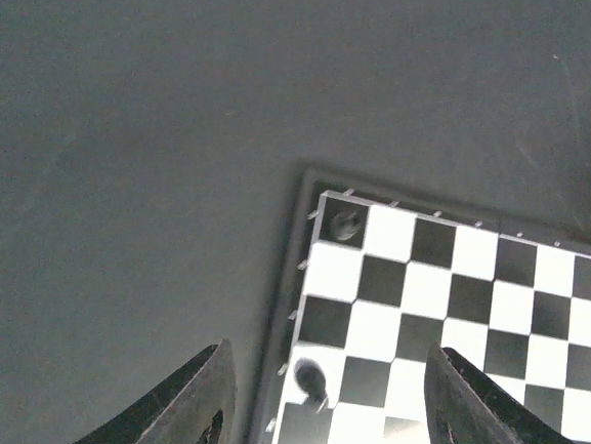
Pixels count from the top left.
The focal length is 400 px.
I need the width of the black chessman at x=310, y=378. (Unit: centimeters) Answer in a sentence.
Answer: In reality, the black chessman at x=310, y=378 is 1.5 centimeters wide.
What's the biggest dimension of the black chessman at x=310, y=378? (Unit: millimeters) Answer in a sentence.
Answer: At full length, the black chessman at x=310, y=378 measures close to 31 millimeters.
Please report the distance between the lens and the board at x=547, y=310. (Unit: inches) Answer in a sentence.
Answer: The z-distance from the camera to the board at x=547, y=310 is 11.0 inches.
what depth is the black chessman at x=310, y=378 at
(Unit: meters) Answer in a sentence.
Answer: The distance between the lens and the black chessman at x=310, y=378 is 0.236 meters.
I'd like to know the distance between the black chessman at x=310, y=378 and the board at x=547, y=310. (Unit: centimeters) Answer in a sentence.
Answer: The 3D distance between the black chessman at x=310, y=378 and the board at x=547, y=310 comes to 17.1 centimeters.
